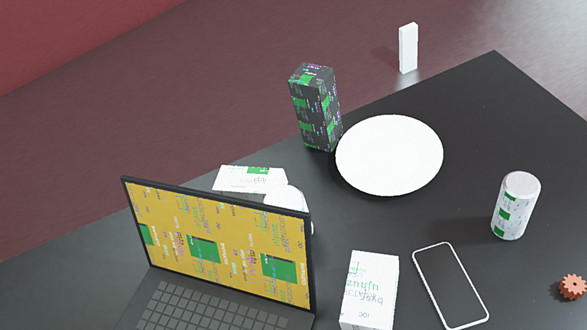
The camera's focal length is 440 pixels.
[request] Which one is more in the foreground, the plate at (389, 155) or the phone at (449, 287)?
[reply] The phone is closest.
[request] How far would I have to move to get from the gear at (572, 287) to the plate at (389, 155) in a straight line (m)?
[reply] Roughly 0.396 meters in a straight line.
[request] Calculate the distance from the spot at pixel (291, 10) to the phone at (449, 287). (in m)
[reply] 2.279 meters or so.
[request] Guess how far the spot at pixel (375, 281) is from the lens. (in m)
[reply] I'd estimate 0.702 meters.
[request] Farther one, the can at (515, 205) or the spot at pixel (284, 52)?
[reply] It would be the spot at pixel (284, 52).
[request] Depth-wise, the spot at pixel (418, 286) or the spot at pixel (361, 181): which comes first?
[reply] Looks like the spot at pixel (418, 286).
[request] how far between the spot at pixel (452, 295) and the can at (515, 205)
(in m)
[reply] 0.176 meters
